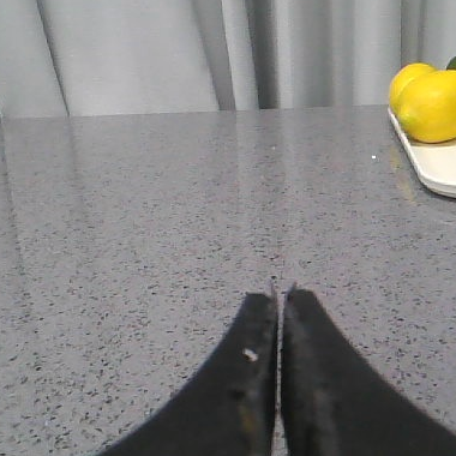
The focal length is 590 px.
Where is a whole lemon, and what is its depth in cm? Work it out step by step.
Location: (441, 105)
Endpoints: (439, 71), (439, 142)
Span in pixels = 142 - 71 = 71 px
True span ~ 6.2 cm
Distance from the camera = focal length * true span / span in pixels = 590 * 6.2 / 71 = 51.5 cm
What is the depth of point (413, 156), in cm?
46.0
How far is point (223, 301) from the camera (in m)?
0.307
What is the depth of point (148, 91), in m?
0.724
